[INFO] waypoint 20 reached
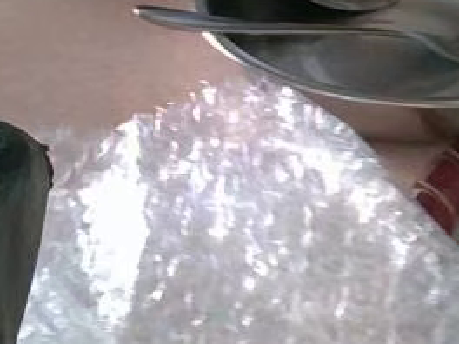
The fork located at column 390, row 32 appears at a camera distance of 31.2 cm.
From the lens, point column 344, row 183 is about 16.9 cm away.
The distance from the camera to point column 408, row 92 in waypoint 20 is 28.0 cm.
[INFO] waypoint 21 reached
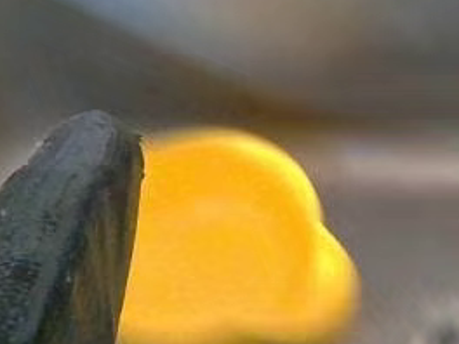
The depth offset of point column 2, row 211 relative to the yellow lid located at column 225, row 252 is -20.6 cm.
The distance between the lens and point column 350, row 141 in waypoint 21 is 33.8 cm.
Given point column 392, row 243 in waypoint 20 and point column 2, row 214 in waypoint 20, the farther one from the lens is point column 392, row 243 in waypoint 20.
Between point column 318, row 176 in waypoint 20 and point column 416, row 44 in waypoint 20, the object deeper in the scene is point column 416, row 44 in waypoint 20.
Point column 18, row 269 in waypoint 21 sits 6.4 cm from the camera.
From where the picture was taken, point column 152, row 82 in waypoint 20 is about 28.9 cm away.
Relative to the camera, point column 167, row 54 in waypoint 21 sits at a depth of 33.1 cm.
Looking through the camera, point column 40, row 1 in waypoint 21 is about 32.2 cm away.
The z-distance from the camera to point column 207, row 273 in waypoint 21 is 27.2 cm.
